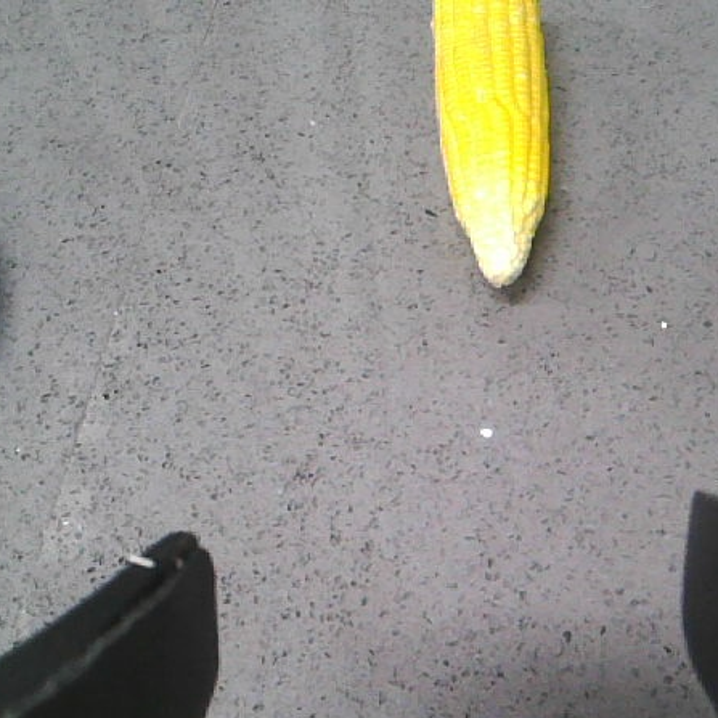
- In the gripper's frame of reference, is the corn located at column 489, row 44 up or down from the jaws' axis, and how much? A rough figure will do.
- 81 millimetres up
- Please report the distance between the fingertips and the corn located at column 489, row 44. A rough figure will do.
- 283 millimetres
